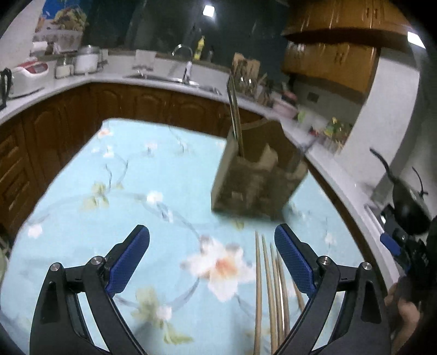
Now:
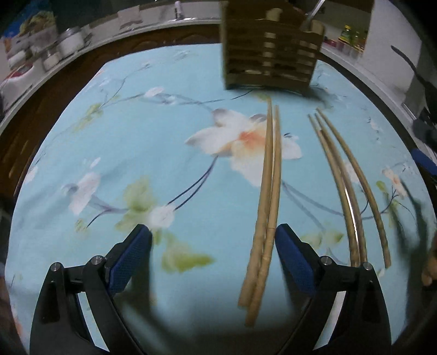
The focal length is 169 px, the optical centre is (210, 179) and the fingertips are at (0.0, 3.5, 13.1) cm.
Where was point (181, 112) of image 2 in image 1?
[176, 232]
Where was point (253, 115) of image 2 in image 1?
[228, 242]
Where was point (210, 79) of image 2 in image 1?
[201, 194]
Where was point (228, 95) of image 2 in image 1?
[212, 219]
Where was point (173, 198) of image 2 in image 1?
[170, 301]
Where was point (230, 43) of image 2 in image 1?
[228, 181]
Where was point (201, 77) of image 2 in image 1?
[194, 189]
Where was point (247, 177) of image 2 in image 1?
[217, 295]
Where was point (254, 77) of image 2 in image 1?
[236, 206]
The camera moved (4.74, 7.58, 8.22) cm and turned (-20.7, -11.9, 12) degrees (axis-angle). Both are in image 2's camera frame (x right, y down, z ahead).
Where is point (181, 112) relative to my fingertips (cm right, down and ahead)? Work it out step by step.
Same point in image 1: (176, 232)
Lens distortion: too large to triangulate
Estimated depth ≈ 19.9 cm
Right of the camera ≈ -3.6 cm
Down from the camera ≈ -8.5 cm
Offset = (right, down, depth) - fingertips = (-3.6, -8.5, 19.9) - (0.0, 3.5, 13.1) = (-3.6, -12.0, 6.8) cm
Would the fingertips close on that exact spot? no
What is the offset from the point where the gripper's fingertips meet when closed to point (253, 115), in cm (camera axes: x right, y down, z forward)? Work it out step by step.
Same point in image 1: (228, 242)
Lens distortion: too large to triangulate
Estimated depth ≈ 19.6 cm
Right of the camera ≈ 5.4 cm
Down from the camera ≈ -8.0 cm
Offset = (right, down, depth) - fingertips = (5.4, -8.0, 19.6) - (0.0, 3.5, 13.1) = (5.4, -11.5, 6.5) cm
Would the fingertips close on that exact spot? no
